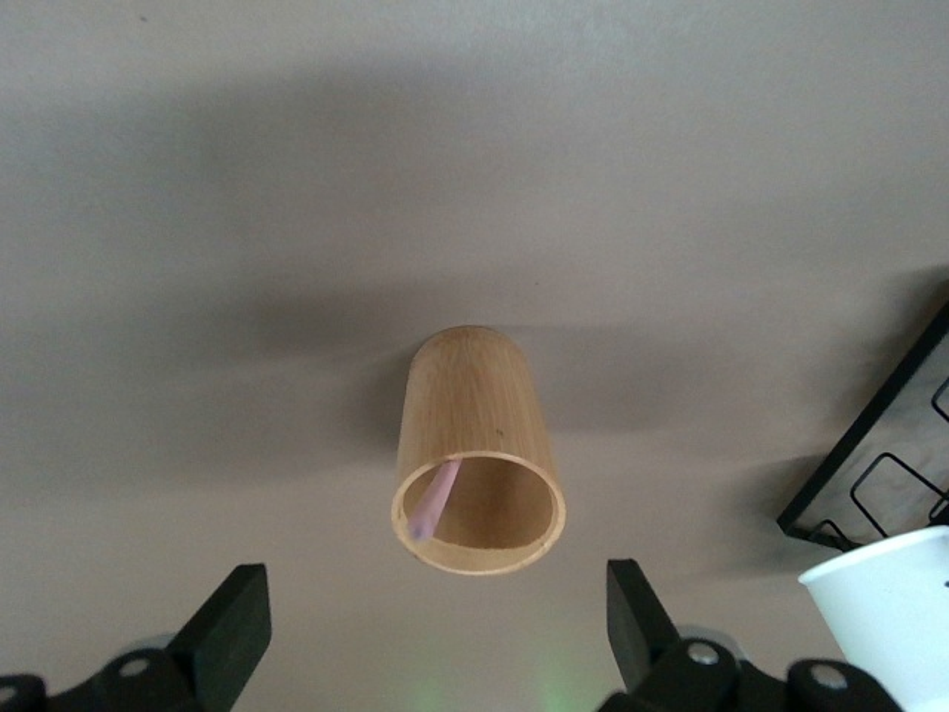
gripper line to the cylinder at (472, 408), vertical (wrist cam): Up: 1.9 centimetres
sideways offset of the white cup from fingertips: Right: 24.4 centimetres
lateral gap to the cylinder at (472, 408): Right: 0.9 centimetres
the white cup offset above or below gripper aim (wrist camera): Down: 9.4 centimetres
the cylinder at (472, 408) distance along gripper axis: 13.0 centimetres
